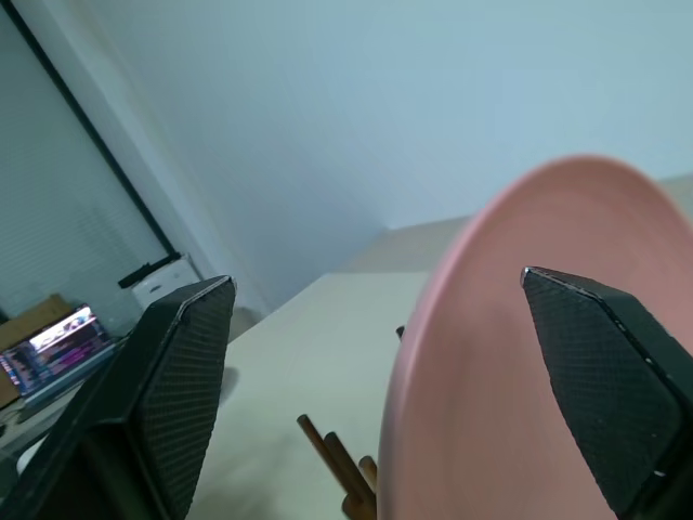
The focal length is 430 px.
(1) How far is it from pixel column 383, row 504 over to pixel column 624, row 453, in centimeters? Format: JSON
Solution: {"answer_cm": 4.3}
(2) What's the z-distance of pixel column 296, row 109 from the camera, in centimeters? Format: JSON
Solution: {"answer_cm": 90.8}
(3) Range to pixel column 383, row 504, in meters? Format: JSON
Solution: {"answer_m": 0.081}
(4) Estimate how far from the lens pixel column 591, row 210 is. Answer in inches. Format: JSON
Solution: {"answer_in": 5.7}
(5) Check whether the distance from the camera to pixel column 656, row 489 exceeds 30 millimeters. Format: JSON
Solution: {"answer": true}
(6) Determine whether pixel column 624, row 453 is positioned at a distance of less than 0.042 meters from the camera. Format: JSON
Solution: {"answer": false}
